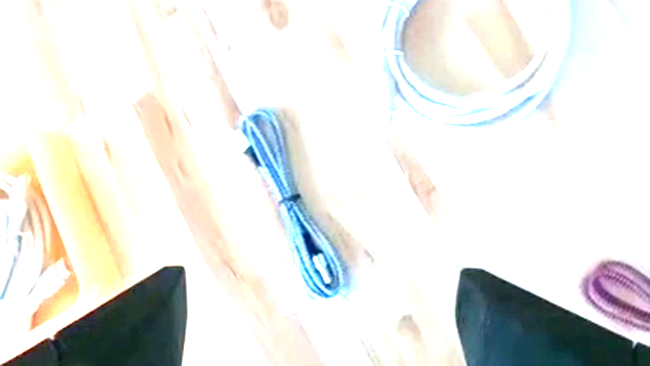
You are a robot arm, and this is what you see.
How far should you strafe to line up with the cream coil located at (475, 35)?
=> Right: 13.8 centimeters
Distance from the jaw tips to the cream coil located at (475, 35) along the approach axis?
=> 33.6 centimeters
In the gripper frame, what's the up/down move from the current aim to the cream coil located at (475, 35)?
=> Up: 3.1 centimeters
